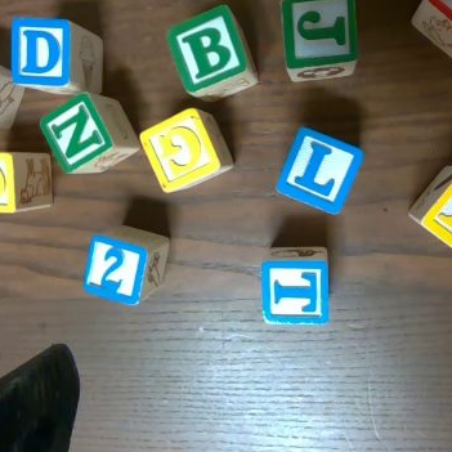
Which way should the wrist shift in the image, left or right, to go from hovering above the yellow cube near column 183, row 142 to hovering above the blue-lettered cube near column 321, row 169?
right
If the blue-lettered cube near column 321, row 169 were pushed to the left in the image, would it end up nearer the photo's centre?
yes
